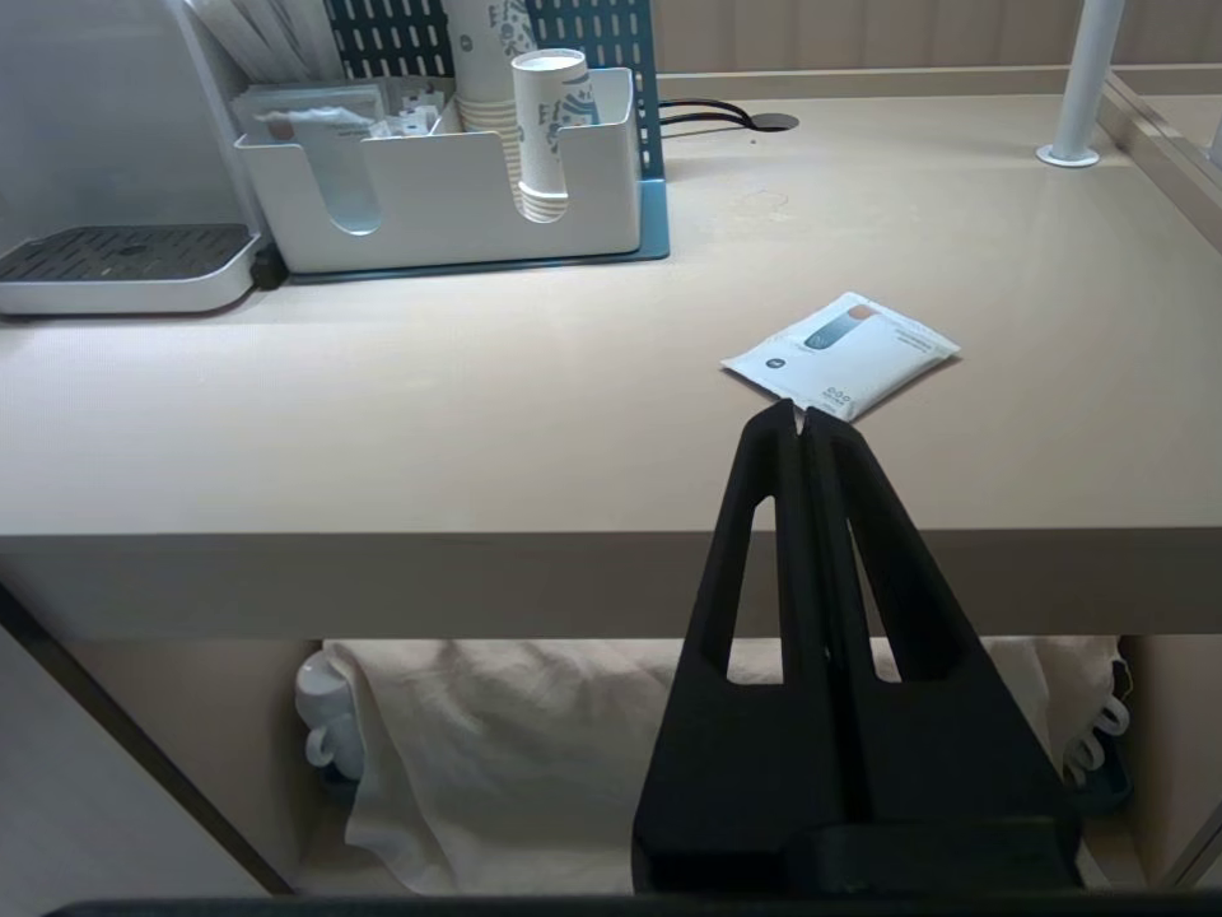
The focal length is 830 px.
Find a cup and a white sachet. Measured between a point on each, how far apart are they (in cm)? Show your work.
Cup: pixel (549, 71), depth ≈ 58.9 cm
White sachet: pixel (848, 354), depth ≈ 55.1 cm
Difference across the image ≈ 29.2 cm
Depth difference = 58.9 − 55.1 = 3.8 cm
Total distance = √(difference across the image² + depth difference²) = √(29.2² + 3.8²) = 29.4 cm
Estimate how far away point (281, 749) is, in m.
0.78
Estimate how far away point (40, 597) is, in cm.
50.5
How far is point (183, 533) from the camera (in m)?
0.46
